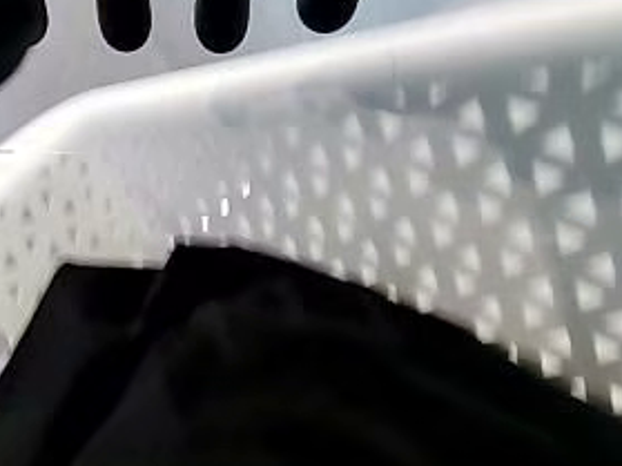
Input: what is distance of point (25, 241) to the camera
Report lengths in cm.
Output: 27.7 cm
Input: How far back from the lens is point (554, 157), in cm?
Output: 21.6 cm
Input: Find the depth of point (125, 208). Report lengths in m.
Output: 0.310 m
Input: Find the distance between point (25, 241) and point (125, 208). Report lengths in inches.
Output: 2.0 in
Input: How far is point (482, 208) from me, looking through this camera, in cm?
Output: 23.3 cm
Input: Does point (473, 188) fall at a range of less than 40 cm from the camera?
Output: Yes
